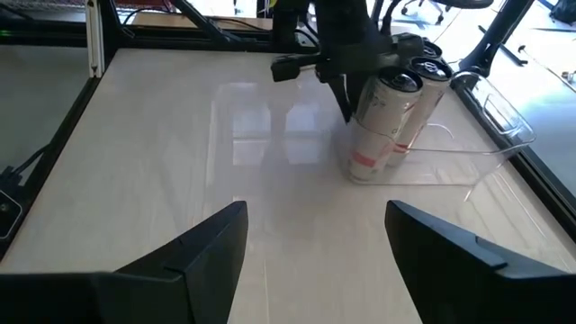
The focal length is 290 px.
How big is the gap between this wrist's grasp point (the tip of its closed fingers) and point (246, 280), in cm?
26.0

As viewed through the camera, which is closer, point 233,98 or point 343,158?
point 343,158

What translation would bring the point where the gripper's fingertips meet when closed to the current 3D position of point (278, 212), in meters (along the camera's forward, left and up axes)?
(0.285, 0.031, -0.050)

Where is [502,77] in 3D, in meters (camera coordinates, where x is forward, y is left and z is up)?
(2.404, -1.742, 0.702)

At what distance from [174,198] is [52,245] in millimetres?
140

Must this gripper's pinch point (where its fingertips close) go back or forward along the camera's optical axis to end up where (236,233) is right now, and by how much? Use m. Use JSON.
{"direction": "back", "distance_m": 0.021}

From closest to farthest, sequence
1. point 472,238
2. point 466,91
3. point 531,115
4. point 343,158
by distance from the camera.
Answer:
1. point 472,238
2. point 343,158
3. point 466,91
4. point 531,115

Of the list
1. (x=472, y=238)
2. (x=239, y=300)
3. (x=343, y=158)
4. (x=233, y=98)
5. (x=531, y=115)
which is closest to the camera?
(x=472, y=238)

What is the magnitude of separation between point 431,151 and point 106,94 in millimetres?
587

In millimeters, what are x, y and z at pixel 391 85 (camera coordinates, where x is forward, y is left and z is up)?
(334, -112, 87)

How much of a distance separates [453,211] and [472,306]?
416 mm

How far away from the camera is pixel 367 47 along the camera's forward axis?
0.314 metres

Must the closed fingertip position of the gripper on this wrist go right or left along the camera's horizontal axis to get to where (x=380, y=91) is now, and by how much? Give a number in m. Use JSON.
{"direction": "right", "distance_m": 0.091}

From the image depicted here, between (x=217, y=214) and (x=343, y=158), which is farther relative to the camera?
(x=343, y=158)

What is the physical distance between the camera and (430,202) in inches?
17.10

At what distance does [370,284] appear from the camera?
1.126ft

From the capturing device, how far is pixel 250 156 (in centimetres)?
45.7

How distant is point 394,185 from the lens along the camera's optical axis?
447mm

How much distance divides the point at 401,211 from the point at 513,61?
10.927 feet

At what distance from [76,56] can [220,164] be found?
0.430m

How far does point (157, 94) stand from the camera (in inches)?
20.98

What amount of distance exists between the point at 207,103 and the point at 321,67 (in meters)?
0.268

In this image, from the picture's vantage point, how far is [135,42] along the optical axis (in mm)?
624

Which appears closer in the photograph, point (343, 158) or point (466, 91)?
point (343, 158)

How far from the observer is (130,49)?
624mm

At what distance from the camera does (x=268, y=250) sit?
1.175ft

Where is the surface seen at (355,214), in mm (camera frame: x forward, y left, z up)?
(406, -87, -73)
